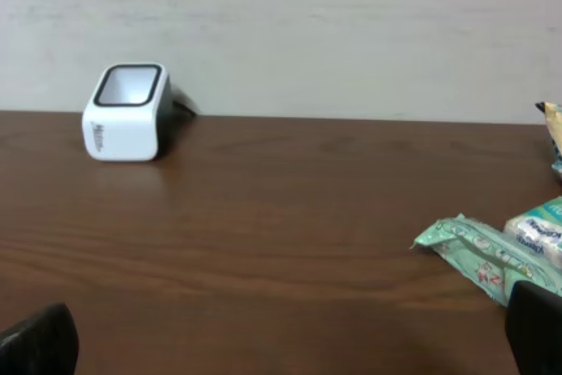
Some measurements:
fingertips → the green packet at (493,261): 25.6 centimetres.
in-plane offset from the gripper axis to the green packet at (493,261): Right by 15.1 centimetres; down by 10.7 centimetres.
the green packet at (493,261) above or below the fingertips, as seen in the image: Above.
